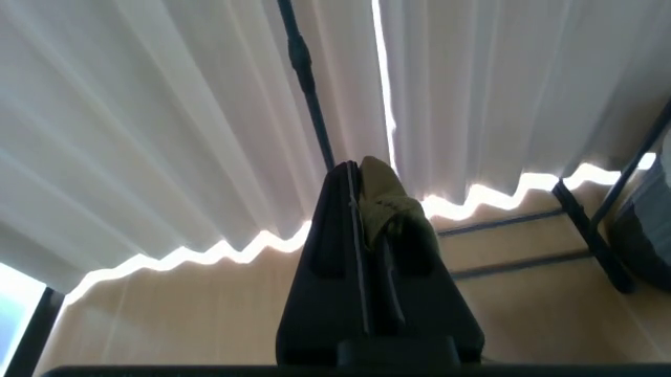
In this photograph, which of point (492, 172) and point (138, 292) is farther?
point (138, 292)

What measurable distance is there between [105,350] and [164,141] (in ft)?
2.869

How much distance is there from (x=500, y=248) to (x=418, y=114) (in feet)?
1.837

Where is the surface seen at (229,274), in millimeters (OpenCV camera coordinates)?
(-392, 339, 1317)

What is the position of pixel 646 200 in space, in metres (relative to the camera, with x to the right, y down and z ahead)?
(0.845, 0.039, 0.918)

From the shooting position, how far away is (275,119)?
3.012 feet

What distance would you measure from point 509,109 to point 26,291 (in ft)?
6.013

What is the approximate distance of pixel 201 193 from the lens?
109.4 centimetres

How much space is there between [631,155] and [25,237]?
2.072 meters

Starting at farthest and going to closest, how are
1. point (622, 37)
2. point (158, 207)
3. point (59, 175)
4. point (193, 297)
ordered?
point (193, 297), point (158, 207), point (59, 175), point (622, 37)

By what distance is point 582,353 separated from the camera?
3.036 feet

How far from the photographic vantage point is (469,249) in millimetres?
1168

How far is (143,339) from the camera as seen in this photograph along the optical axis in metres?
1.237

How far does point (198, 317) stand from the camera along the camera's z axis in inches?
48.86

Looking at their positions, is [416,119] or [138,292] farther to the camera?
[138,292]

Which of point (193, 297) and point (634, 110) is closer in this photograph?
point (634, 110)

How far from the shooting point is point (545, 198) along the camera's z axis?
3.991 feet

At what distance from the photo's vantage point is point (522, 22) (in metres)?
0.772

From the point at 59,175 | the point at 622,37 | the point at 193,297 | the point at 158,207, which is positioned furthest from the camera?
the point at 193,297

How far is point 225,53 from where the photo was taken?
29.42 inches

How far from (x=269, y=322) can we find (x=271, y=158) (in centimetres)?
56.6

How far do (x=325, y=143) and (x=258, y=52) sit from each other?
0.838 feet

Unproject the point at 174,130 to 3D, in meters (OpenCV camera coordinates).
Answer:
(-0.413, -0.148, 0.907)
